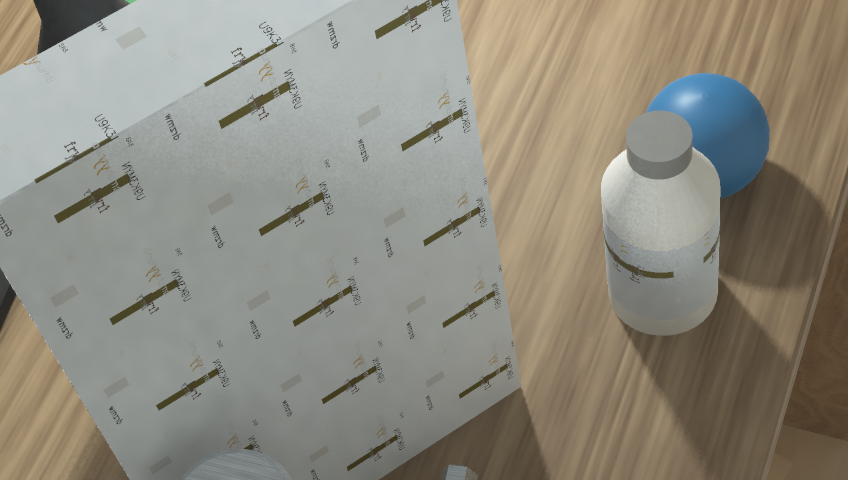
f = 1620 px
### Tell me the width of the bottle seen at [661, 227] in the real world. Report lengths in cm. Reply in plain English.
Close to 5.4 centimeters.

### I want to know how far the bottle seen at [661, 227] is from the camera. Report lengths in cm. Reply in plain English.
Somewhere near 74.9 centimeters.

